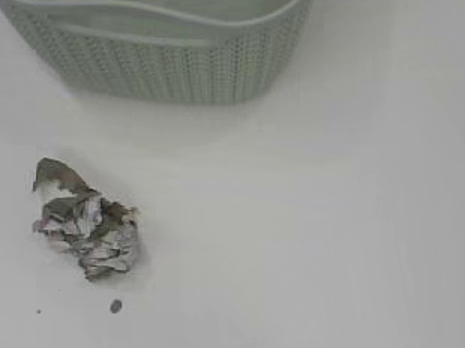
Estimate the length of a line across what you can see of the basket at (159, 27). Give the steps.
Actual size ≈ 12.5 cm
Opposite edges: (17, 28), (300, 28)
Size in the image = 300 − 17 = 283 px
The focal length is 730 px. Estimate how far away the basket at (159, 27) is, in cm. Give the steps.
Depth = focal length × actual size / size in the image = 730 × 12.5 / 283 = 32.2 cm
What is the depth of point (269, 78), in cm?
36.7
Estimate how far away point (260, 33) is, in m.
0.304
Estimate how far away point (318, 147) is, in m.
0.380
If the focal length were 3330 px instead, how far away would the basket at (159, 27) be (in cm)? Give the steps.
Depth = focal length × actual size / size in the image = 3330 × 12.5 / 283 = 147.1 cm
